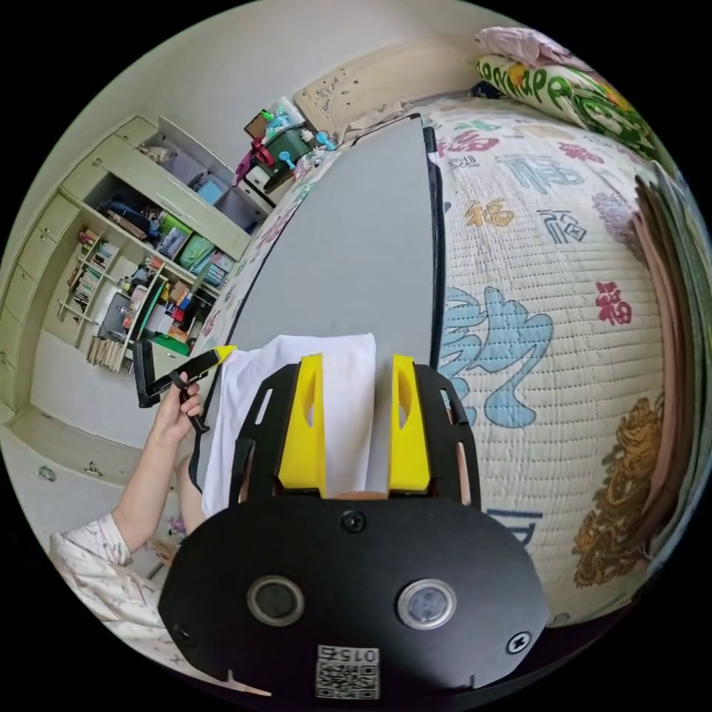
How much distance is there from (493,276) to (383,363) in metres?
0.168

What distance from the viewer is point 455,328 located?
20.8 centimetres

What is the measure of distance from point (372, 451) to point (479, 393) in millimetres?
117

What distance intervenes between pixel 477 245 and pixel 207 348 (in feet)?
2.774

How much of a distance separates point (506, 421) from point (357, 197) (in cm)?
54.6

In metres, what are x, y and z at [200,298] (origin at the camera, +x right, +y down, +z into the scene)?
(-1.840, -0.770, 2.073)

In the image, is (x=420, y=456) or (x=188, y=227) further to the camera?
(x=188, y=227)

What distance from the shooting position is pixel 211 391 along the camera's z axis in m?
0.486

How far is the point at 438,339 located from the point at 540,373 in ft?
0.355

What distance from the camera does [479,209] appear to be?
234 mm

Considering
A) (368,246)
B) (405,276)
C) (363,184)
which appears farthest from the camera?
(363,184)

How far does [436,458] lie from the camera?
0.214 feet

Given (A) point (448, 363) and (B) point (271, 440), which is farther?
(A) point (448, 363)

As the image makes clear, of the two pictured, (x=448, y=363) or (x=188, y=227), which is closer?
(x=448, y=363)

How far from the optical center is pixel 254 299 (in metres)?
0.508

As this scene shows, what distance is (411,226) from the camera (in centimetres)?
28.0

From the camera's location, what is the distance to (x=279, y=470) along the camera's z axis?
0.063 meters

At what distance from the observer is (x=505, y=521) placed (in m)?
0.117

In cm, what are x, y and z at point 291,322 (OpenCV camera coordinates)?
(-10.9, -6.9, 35.7)

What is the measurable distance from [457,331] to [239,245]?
3.256 metres

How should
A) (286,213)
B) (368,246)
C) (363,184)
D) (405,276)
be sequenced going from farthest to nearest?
(286,213) > (363,184) > (368,246) > (405,276)

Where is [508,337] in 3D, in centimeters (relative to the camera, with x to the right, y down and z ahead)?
(15.5, -2.4, 17.4)

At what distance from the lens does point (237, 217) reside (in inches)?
97.50
